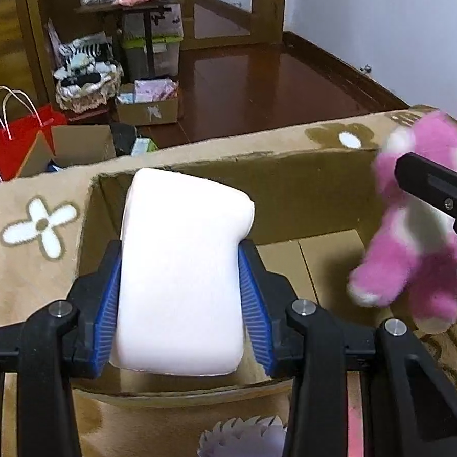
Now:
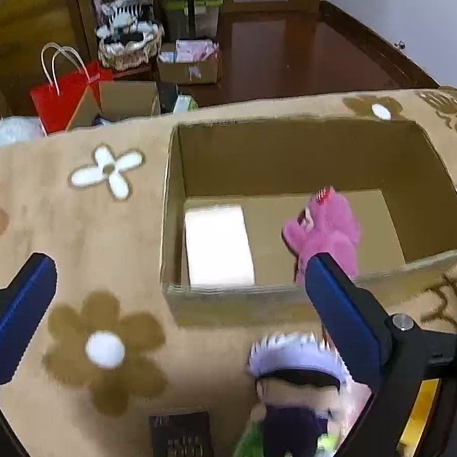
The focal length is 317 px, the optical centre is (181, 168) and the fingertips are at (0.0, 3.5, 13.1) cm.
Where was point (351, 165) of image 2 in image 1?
[317, 205]
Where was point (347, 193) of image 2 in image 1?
[315, 238]
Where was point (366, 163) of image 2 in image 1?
[334, 201]
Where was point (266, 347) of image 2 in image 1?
[219, 435]
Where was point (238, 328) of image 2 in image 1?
[187, 409]
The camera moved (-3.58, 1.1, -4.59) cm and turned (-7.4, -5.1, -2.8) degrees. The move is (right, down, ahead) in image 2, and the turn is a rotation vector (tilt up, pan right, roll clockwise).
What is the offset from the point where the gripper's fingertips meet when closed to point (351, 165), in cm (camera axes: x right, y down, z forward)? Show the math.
In image 1: (317, 205)
Lens distortion: too large to triangulate
Depth by eye ~ 29.1 cm
Right of the camera ~ 17.5 cm
Down from the camera ~ -0.3 cm
From the fingertips = (right, down, depth) - fingertips = (17.5, -0.3, 29.1) - (0.0, 3.5, 13.1) = (17.5, -3.8, 16.0) cm
Between the fingers? no
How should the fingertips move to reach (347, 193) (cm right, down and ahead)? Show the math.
In image 1: (315, 238)
Lens distortion: too large to triangulate
Depth by eye ~ 32.0 cm
Right of the camera ~ 18.6 cm
Down from the camera ~ 2.9 cm
From the fingertips = (right, down, depth) - fingertips = (18.6, 2.9, 32.0) - (0.0, 3.5, 13.1) = (18.6, -0.6, 18.9) cm
Between the fingers? no
